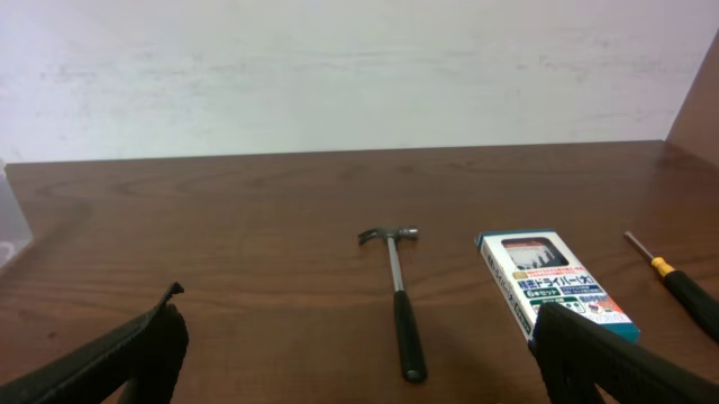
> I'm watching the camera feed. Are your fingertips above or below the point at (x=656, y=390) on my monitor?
Above
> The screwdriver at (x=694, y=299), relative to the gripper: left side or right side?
Right
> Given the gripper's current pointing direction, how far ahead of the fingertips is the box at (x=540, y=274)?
19.1 cm
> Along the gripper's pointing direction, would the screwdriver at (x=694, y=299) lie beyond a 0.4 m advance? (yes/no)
No
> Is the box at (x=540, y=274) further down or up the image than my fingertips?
Up
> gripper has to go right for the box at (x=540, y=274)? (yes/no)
Yes
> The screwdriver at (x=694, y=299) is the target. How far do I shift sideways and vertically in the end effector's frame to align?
Right: 28.2 cm and down: 12.9 cm
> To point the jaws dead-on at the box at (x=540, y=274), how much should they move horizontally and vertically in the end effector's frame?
Right: 16.0 cm and down: 11.9 cm
